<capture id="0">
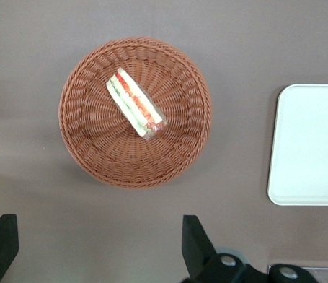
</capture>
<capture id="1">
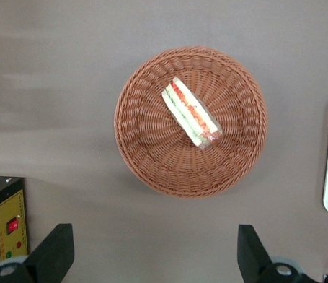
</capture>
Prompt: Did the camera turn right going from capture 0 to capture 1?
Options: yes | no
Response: no

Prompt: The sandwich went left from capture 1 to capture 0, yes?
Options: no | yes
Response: yes

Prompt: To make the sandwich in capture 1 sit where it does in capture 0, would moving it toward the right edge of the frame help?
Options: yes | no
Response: no

